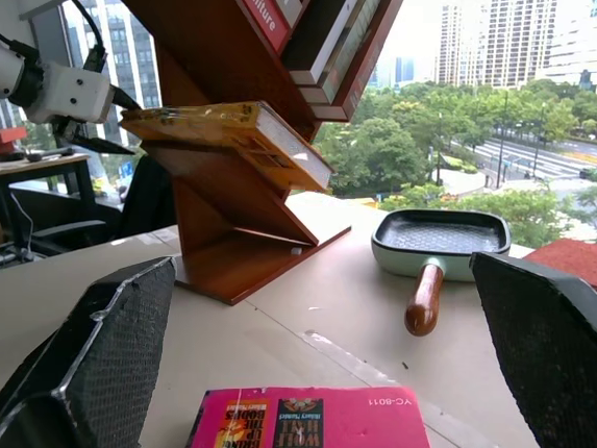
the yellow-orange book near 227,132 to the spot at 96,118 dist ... 14 centimeters
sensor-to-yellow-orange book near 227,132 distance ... 39 centimeters
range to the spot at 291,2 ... 43 centimeters
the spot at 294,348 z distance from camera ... 38 centimeters
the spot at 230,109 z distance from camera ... 36 centimeters
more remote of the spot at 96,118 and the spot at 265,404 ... the spot at 96,118
